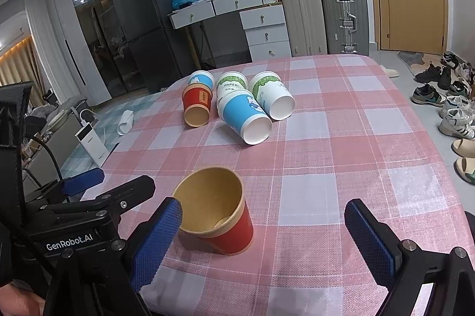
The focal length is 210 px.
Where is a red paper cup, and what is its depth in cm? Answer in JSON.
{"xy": [196, 96], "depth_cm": 41.4}
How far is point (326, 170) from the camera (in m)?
0.274
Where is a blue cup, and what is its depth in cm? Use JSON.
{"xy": [239, 110], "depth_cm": 32.9}
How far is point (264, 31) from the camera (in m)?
1.504
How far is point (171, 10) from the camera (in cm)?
155.9
